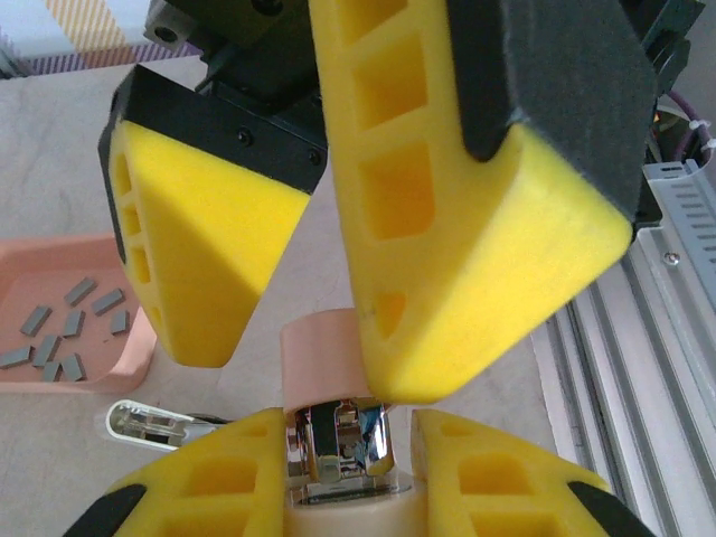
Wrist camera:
Q: I'd like the distance from the camera to the stapler near (333,439). (in cm) Leave out the unit.
A: 7.3
Q: What is the depth value of the salmon tray near (132,356)? (in cm) Leave out the unit.
A: 32.1
Q: Depth to pixel (38,217), please. (in cm) Leave out the unit.
A: 46.4
Q: Camera-to-pixel (656,210) range? (in cm) Leave out the unit.
A: 35.4
Q: Tell me the distance from the camera to pixel (66,64). (in cm) Leave out the unit.
A: 69.0
Q: camera to pixel (330,418) distance pls
(in cm) Leave out the unit.
A: 7.4
Q: Report the depth value at pixel (269,247). (in cm) Leave out the unit.
A: 12.8
Q: Order pixel (71,92) and pixel (72,442) by distance to the camera: which is closest?
A: pixel (72,442)
